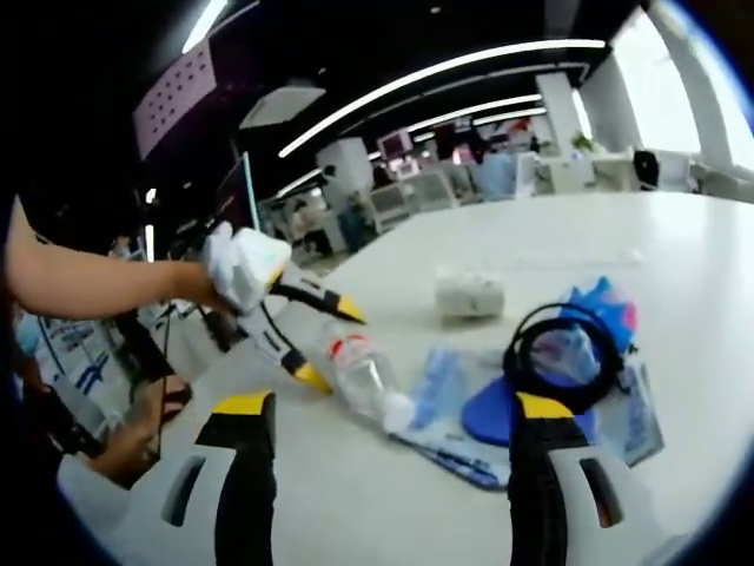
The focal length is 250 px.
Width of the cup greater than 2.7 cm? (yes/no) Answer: yes
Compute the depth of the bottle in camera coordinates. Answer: 21.2 cm
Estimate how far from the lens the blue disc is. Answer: 16.6 cm
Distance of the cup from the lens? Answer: 27.4 cm
